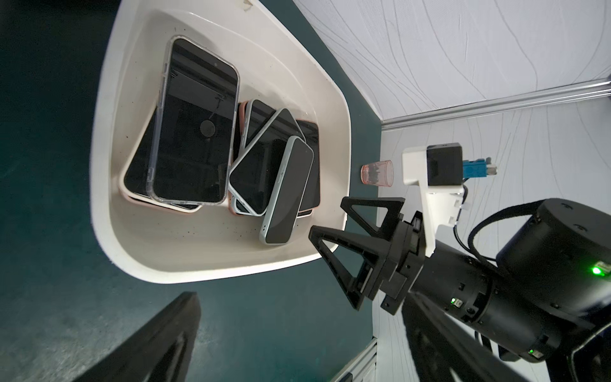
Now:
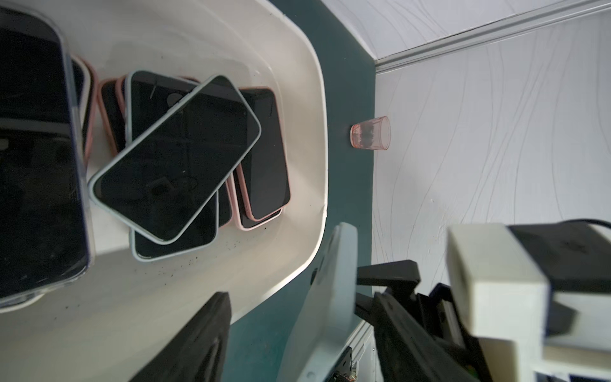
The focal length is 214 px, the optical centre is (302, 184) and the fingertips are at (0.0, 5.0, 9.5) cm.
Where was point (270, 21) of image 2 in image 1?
[324, 82]
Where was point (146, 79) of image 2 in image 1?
[258, 105]
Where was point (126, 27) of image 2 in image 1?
[248, 76]
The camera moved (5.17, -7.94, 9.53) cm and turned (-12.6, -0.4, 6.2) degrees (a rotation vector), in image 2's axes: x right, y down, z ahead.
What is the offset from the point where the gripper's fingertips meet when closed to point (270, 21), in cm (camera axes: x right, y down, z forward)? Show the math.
Same point in image 1: (324, 82)
Lens distortion: small
With the camera's turn undone = (324, 82) rotated by (12.6, 0.4, -6.2) degrees = (313, 14)
Parallax in x = 313 - 270 = 43 px
Pixels from centre = 313 - 302 = 11 px
Depth = (focal length × move right - pixels from centre × move ahead) / parallax = (214 × 5.17 - 11 × 9.53) / 43 = (1106.38 - 104.83) / 43 = 1001.55 / 43 = 23.3 cm
Right of the camera ≈ -3.5 cm
Down from the camera ≈ -16.6 cm
From the fingertips = (right, down, depth) - fingertips = (-3.5, -16.6, 23.3) - (0.0, 5.0, 9.5) = (-3.5, -21.6, 13.8) cm
Would closing now pinch that exact spot? no
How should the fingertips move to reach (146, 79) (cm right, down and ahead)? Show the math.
Same point in image 1: (258, 105)
Lens distortion: small
With the camera's turn undone = (258, 105) rotated by (12.6, 0.4, -6.2) degrees = (243, 52)
Parallax in x = 243 - 146 = 97 px
Pixels from centre = 243 - 302 = -59 px
Depth = (focal length × move right - pixels from centre × move ahead) / parallax = (214 × 5.17 - (-59) × 9.53) / 97 = (1106.38 - (-562.27)) / 97 = 1668.65 / 97 = 17.2 cm
Right of the camera ≈ -12.5 cm
Down from the camera ≈ -7.9 cm
From the fingertips = (right, down, depth) - fingertips = (-12.5, -7.9, 17.2) - (0.0, 5.0, 9.5) = (-12.5, -12.9, 7.7) cm
Would closing now pinch that exact spot? no
